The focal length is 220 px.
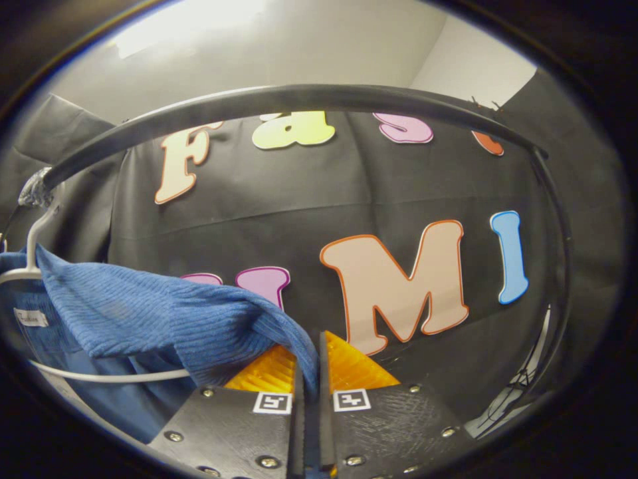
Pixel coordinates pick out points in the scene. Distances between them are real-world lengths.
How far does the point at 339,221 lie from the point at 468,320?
0.412 metres

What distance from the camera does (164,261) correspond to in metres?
0.440

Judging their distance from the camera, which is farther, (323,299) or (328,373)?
(323,299)

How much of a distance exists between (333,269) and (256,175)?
0.305 m

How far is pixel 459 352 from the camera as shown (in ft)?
1.177

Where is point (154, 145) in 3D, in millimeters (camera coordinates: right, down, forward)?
(-617, -415, 544)

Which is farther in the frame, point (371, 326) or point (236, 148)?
point (236, 148)

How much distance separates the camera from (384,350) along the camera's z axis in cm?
37.4

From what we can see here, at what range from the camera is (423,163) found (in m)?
0.480

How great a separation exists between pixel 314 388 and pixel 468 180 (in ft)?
2.072

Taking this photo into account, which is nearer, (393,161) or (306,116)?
(393,161)

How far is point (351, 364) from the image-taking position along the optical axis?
96 mm

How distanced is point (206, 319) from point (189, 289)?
1.17 inches

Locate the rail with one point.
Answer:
(281, 99)

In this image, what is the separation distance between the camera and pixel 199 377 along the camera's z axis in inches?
3.48

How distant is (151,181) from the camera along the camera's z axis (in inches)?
19.83

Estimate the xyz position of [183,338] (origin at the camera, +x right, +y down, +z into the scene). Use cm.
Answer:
(-7.5, 6.3, 8.8)

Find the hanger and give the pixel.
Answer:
[107,377]

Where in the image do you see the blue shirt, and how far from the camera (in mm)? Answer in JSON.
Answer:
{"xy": [161, 319], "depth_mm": 97}

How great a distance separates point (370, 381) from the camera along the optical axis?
3.07 inches
